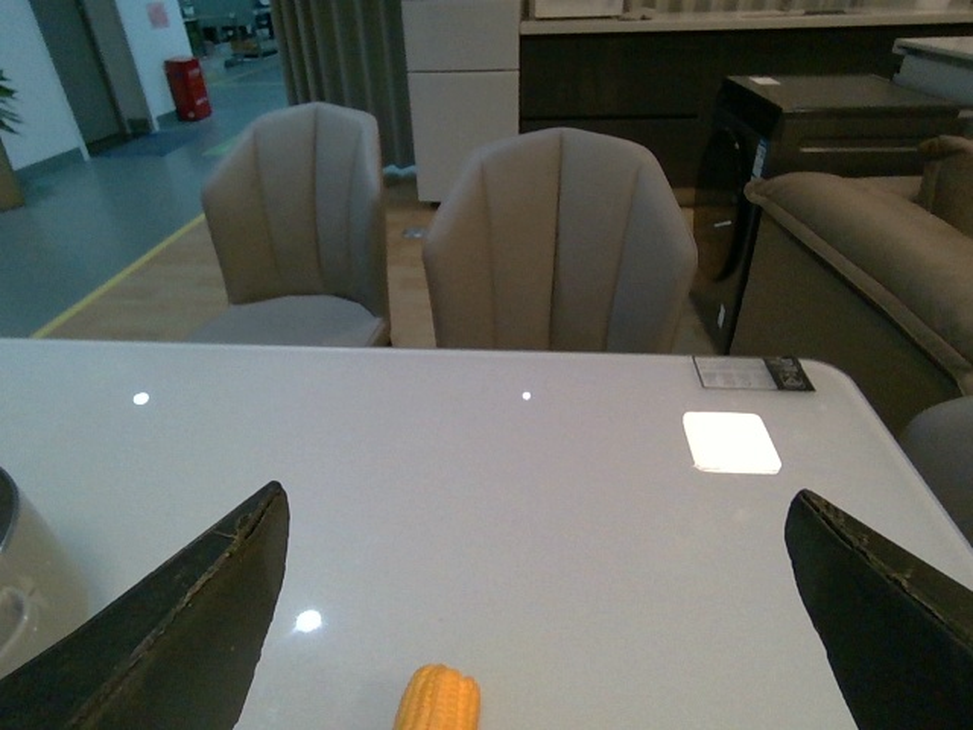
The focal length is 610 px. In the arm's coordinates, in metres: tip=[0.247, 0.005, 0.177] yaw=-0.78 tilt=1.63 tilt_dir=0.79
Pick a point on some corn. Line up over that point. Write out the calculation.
Corn: pixel (441, 700)
Going straight down, the gripper lands: below the picture
Error right in the picture ≈ -0.045 m
Error up in the picture ≈ 0.157 m
Picture right, in the arm's axes = (cos(yaw), sin(yaw)) = (cos(-0.78), sin(-0.78)) = (0.711, -0.703)
Picture up, in the arm's axes = (-sin(yaw), cos(yaw)) = (0.703, 0.711)
Move = error right · picture right + error up · picture up = -0.045 · (0.711, -0.703) + 0.157 · (0.703, 0.711) = (0.078, 0.143) m
Goal = tip + move = (0.247, 0.005) + (0.078, 0.143) = (0.325, 0.148) m
Distance to move = √(0.078² + 0.143²) = 0.163 m
Lined up to begin with (within 0.02 m)? 0.163 ≥ 0.02, so no
